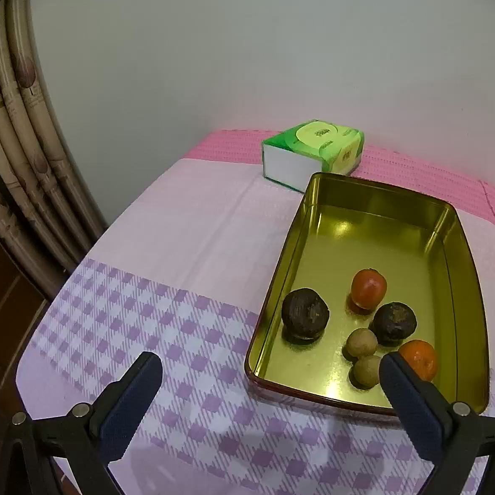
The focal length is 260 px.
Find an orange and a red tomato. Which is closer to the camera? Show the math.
Orange: pixel (420, 359), depth ≈ 16.0 cm
Red tomato: pixel (369, 288), depth ≈ 20.6 cm
Comparison: 16.0 < 20.6
Closer: orange
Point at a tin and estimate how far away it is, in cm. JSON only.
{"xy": [479, 330], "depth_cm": 15.7}
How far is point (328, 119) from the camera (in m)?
0.42
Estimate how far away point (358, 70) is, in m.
0.32
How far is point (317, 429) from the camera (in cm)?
16.6
